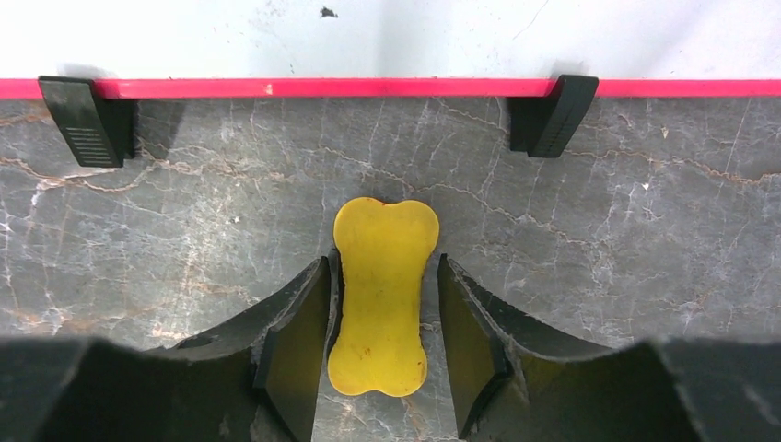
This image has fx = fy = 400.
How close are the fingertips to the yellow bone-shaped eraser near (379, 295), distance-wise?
1.2 cm

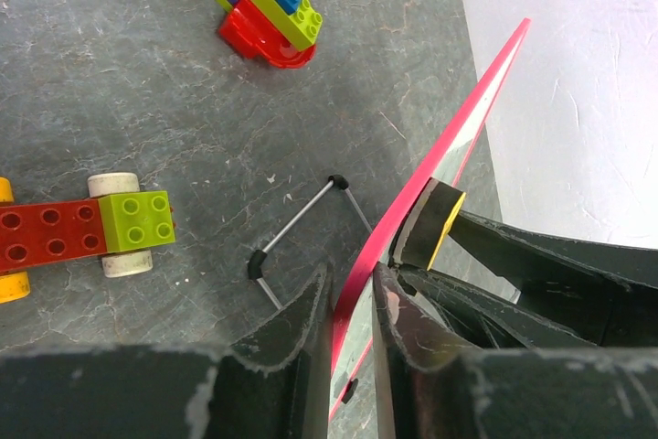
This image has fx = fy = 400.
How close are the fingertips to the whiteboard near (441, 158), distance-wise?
6.8 cm

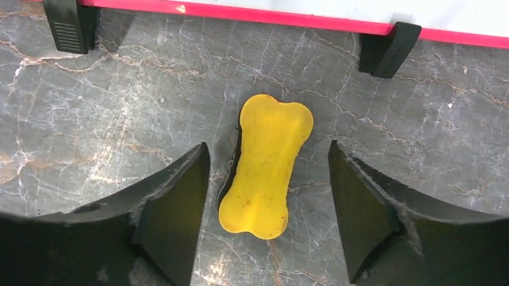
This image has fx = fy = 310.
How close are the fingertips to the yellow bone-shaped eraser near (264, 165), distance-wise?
1.1 cm

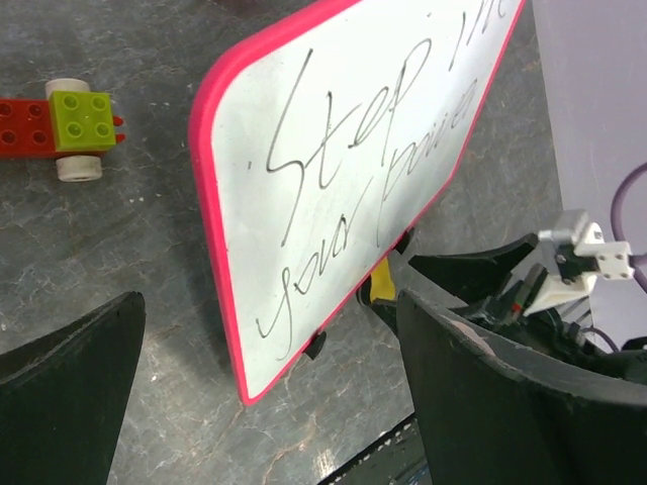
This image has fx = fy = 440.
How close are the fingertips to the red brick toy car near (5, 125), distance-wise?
20.1 cm

